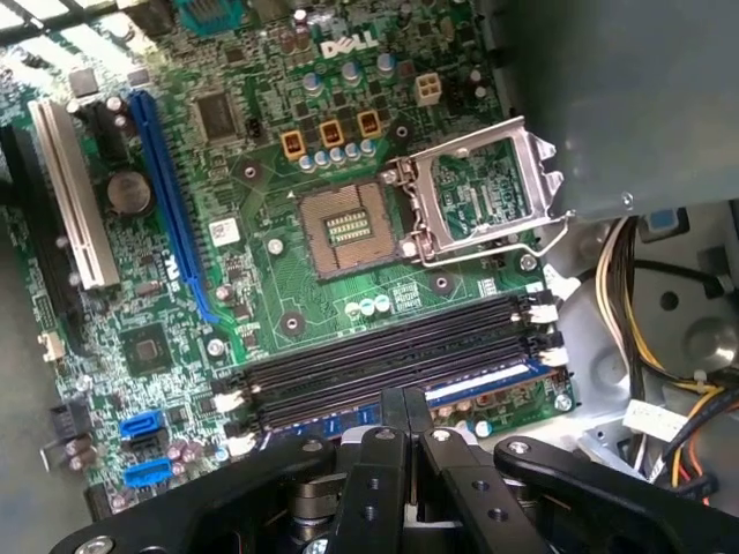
Let's figure out how wide the small white sticker at pixel column 648, row 418 is. -> Approximately 0.013 metres
